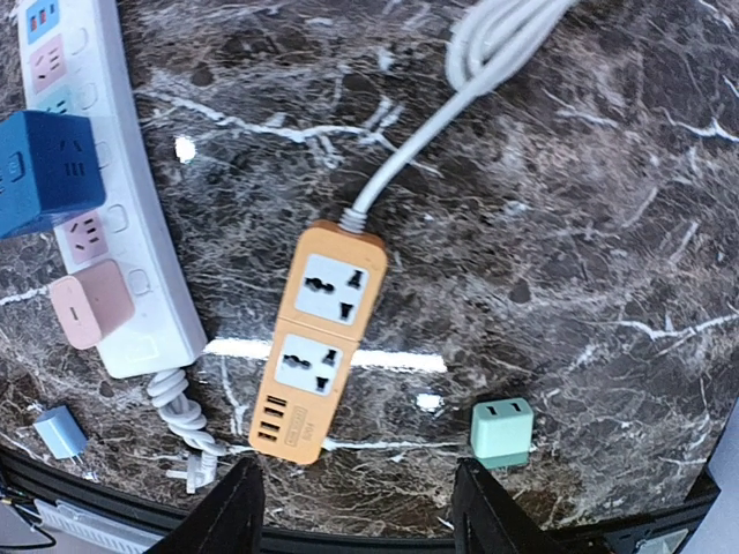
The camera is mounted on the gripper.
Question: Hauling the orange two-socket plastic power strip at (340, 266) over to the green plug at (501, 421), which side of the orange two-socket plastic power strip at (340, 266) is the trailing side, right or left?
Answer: left

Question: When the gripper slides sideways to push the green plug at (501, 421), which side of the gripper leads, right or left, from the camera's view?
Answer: right

